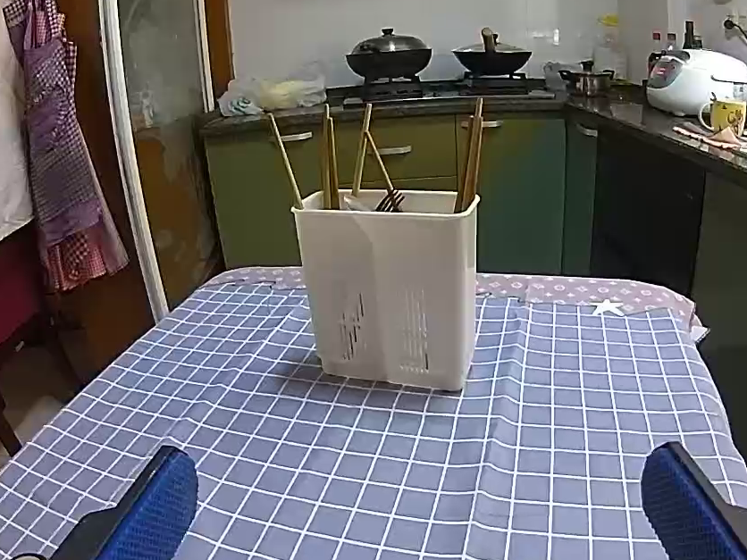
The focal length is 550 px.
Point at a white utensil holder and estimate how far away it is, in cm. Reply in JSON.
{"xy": [390, 283], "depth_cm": 43.2}
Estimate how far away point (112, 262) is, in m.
1.357
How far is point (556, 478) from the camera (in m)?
0.364
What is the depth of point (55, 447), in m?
0.401
